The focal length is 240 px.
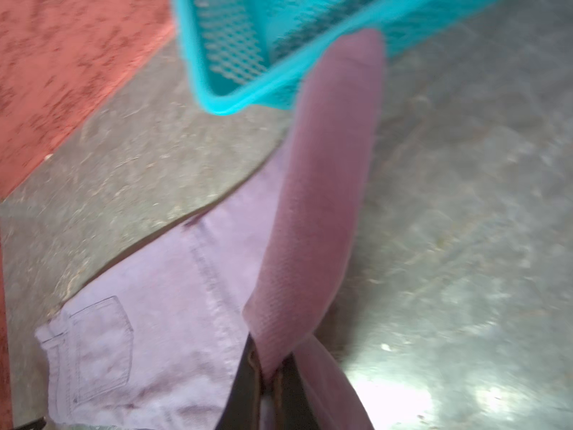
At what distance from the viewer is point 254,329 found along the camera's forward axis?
0.076 meters

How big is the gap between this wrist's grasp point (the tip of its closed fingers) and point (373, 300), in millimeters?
167

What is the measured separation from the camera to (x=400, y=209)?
22.8 cm

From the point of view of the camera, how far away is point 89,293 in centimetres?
38.9

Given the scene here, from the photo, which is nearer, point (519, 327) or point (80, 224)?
point (519, 327)

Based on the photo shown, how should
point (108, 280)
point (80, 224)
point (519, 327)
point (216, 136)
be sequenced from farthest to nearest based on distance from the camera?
point (80, 224) > point (108, 280) > point (216, 136) > point (519, 327)

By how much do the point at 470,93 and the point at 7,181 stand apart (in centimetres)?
92.7

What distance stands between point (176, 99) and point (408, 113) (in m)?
0.299

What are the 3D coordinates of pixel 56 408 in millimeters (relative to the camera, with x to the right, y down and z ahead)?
(-418, 329, 404)

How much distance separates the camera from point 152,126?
35.3 centimetres

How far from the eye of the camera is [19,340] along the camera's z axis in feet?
1.664

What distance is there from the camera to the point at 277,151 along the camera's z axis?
0.273 meters

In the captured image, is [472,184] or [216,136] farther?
[216,136]

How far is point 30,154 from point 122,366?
0.495m

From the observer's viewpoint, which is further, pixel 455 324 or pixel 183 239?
pixel 183 239

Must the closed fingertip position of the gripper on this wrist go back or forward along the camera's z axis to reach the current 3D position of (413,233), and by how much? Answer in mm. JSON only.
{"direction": "forward", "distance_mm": 129}

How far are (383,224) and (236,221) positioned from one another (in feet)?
0.527

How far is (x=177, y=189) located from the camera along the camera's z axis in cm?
33.0

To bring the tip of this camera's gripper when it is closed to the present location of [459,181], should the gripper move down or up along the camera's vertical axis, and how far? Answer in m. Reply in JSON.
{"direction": "up", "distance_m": 0.074}

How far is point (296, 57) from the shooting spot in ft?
0.499

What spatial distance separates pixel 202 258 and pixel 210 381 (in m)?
0.143

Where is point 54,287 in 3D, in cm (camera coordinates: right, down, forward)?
(-47.8, 14.1, 45.4)

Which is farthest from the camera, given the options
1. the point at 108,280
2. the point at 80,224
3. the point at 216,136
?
the point at 80,224

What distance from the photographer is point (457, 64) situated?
0.701 ft

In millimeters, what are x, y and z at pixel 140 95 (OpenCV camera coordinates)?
(-236, -181, 365)

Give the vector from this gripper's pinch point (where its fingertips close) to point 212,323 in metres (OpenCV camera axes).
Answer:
(-0.084, 0.080, 0.205)

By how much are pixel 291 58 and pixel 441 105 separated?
14.2 centimetres
